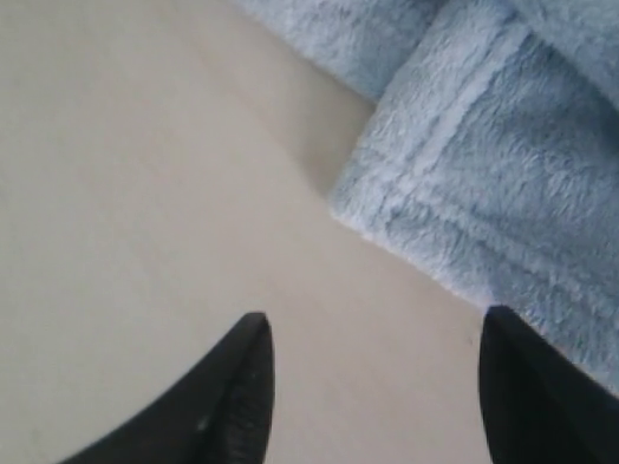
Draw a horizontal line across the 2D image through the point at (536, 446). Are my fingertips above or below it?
above

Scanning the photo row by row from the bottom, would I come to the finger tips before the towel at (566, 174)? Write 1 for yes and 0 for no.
1

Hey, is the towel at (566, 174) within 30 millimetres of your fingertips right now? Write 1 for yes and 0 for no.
0

